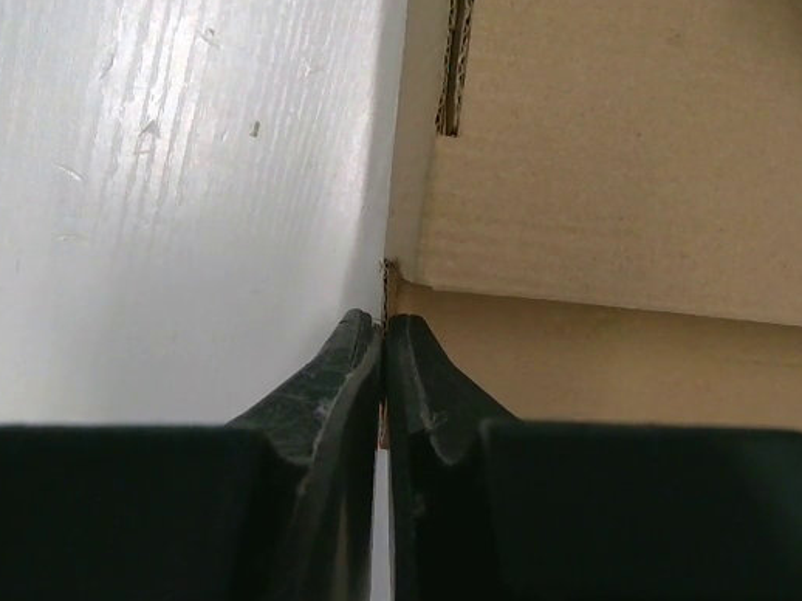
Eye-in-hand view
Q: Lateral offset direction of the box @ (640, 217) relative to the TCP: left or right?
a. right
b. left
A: a.
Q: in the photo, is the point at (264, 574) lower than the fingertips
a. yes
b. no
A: a.
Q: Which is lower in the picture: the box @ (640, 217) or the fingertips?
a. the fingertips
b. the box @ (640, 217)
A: a.
